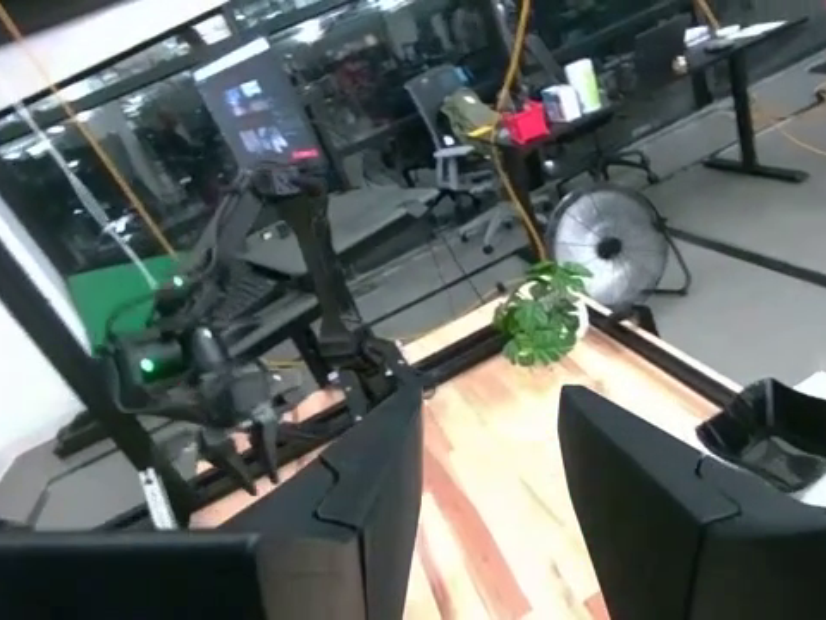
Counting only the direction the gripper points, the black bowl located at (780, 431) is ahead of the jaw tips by 285 millimeters.
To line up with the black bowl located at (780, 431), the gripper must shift right.
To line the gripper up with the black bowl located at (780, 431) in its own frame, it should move 255 millimeters right and 191 millimeters down.
